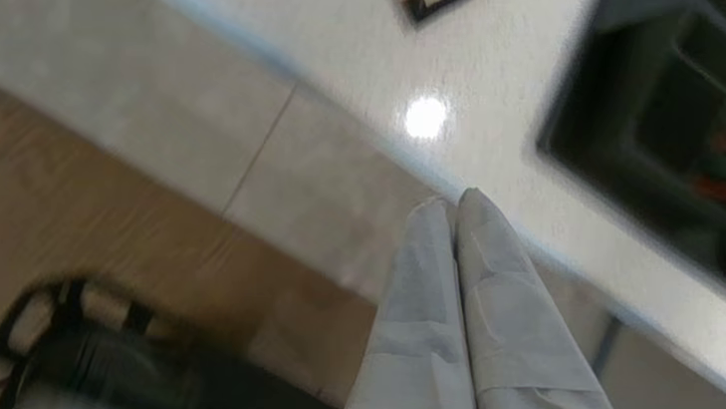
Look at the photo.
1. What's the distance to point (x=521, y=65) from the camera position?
54.2 centimeters
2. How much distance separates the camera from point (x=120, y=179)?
125.2 centimeters
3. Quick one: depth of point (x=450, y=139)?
51.2 centimeters
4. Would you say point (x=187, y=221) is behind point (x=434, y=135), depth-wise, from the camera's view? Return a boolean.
True
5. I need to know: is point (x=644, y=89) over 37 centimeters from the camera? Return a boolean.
True
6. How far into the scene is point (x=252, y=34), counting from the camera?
45.1 centimeters
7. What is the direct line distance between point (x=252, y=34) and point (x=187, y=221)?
88.6 centimeters
